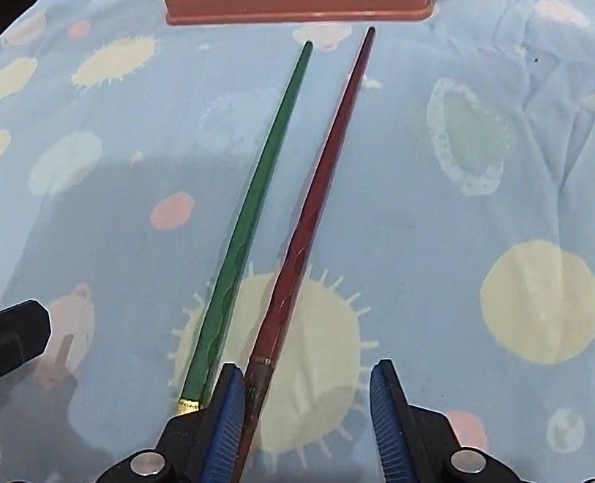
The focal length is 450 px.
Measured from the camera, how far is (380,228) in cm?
16.5

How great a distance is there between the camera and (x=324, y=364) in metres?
0.139

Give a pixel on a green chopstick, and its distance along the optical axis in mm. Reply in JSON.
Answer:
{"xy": [248, 228], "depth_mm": 172}

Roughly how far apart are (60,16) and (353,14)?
28.0 cm

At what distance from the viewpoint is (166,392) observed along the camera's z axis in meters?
0.138

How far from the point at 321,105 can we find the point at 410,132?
0.046 m

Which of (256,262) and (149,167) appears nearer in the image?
(256,262)

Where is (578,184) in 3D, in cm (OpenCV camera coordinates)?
(11.6, -2.5, 16.2)

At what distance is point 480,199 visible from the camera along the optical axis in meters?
0.167

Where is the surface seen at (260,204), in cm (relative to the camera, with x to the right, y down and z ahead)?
(-1.5, -1.5, 17.9)

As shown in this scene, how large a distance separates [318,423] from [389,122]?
134 millimetres

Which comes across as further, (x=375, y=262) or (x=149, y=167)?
(x=149, y=167)

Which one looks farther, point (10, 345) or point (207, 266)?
point (207, 266)

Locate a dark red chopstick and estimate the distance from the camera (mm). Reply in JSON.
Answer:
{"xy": [317, 206], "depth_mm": 175}

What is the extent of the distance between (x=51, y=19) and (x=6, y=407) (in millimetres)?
363

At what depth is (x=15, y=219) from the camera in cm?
20.2

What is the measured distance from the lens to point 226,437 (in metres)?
0.093

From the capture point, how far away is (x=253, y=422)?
0.424 ft

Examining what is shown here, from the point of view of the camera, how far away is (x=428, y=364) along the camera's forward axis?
134 millimetres
